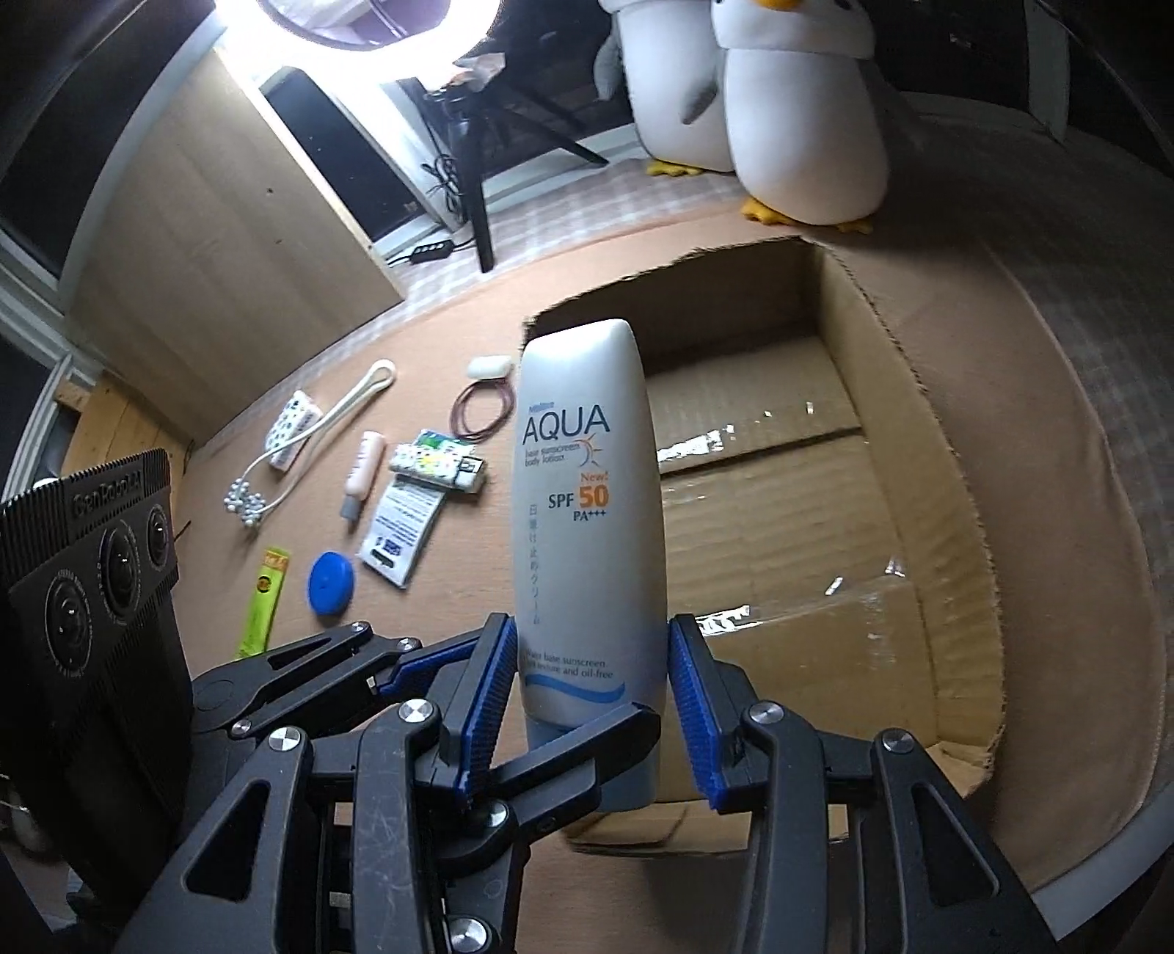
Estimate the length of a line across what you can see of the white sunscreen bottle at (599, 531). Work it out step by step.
Real span ≈ 3.7 cm
Edges: (512, 536), (663, 529)
Span in pixels = √((663 - 512)² + (536 - 529)²) = 151 px
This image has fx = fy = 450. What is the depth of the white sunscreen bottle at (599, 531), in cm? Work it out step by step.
Depth = focal length · real span / span in pixels = 450 · 3.7 / 151 = 11.0 cm
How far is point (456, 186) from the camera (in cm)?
37.7
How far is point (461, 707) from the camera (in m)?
0.076
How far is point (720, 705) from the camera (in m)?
0.078
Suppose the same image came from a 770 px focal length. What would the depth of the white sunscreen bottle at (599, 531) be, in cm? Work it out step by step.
Depth = focal length · real span / span in pixels = 770 · 3.7 / 151 = 18.9 cm
